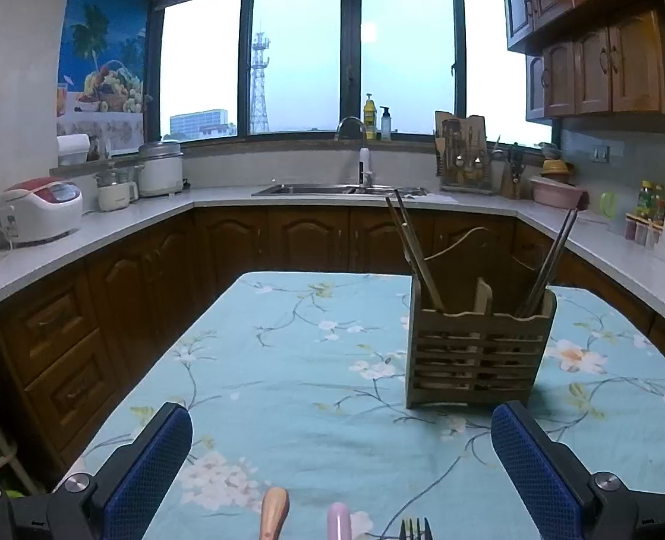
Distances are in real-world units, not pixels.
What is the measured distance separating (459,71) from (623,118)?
1360 mm

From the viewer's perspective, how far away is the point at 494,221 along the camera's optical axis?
63.67 inches

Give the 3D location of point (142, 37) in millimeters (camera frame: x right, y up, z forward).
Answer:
(-1356, 1709, 2062)

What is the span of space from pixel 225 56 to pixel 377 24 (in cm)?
109.2

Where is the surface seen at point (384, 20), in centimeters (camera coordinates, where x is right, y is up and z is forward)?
(36.0, 177.2, 220.7)

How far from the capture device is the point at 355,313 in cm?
63.3

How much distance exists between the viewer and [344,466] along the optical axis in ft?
1.042

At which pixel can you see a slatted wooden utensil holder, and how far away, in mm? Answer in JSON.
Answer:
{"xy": [479, 354], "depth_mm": 356}

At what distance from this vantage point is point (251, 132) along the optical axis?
2508 millimetres

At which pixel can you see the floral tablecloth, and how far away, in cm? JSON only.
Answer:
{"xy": [301, 369], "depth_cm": 47.8}

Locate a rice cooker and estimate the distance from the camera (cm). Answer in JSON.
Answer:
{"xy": [39, 211], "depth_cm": 98.7}

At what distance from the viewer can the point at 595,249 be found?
35.87 inches

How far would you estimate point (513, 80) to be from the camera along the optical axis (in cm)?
224.7

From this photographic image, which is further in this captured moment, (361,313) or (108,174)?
(108,174)

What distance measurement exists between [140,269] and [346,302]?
1051 mm

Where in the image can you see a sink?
(336, 189)

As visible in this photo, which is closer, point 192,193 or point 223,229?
point 223,229

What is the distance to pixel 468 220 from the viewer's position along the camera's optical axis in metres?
1.629

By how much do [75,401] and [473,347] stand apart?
1.171 meters

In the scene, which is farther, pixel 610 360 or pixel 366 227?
pixel 366 227

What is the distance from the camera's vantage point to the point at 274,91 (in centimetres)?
241.8
